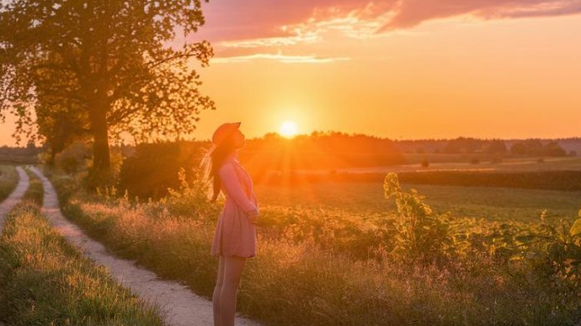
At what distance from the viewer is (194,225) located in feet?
54.8

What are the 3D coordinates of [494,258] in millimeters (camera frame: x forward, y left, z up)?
(11484, -3113, -1453)

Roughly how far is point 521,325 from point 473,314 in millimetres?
512

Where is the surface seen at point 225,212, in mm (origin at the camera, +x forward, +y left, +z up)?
(8474, 764, -579)

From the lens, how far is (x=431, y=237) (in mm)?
12787

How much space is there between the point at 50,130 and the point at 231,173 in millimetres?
27407

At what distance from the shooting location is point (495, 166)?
74.0m

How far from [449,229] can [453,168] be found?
192 feet

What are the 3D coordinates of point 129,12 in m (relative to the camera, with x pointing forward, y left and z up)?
(30.39, 6.87, 6.43)

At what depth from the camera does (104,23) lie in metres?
29.9

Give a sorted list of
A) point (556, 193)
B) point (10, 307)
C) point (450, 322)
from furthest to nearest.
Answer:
point (556, 193) → point (10, 307) → point (450, 322)

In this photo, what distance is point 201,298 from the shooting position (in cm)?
1220

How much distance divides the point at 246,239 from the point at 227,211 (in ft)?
1.32

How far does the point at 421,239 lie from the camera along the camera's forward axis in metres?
12.8

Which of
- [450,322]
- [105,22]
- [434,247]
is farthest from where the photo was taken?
[105,22]

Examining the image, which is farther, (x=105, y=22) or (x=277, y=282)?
(x=105, y=22)

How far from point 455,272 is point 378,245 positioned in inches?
179

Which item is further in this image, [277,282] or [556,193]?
[556,193]

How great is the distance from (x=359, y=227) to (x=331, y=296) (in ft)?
24.6

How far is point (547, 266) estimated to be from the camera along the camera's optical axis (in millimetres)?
10208

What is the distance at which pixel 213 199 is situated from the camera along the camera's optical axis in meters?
8.64

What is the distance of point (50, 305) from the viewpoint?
8847 millimetres

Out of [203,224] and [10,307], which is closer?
[10,307]
